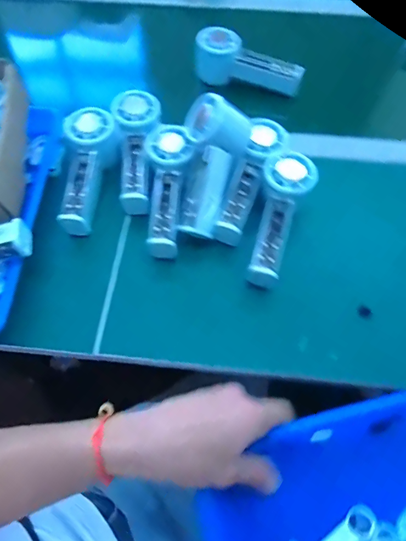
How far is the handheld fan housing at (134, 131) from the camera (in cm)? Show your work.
Edges: (132, 89), (145, 214)
Physical span ~ 15.5 cm
Span in pixels = sqrt((145 - 132)**2 + (214 - 89)**2) = 126 px
Focal length ~ 390 px
Depth = focal length * physical span / span in pixels = 390 * 15.5 / 126 = 48.0 cm
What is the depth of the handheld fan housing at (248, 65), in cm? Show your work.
Edges: (194, 53), (305, 69)
Physical span ~ 16.1 cm
Span in pixels = sqrt((305 - 194)**2 + (69 - 53)**2) = 112 px
Depth = focal length * physical span / span in pixels = 390 * 16.1 / 112 = 56.1 cm
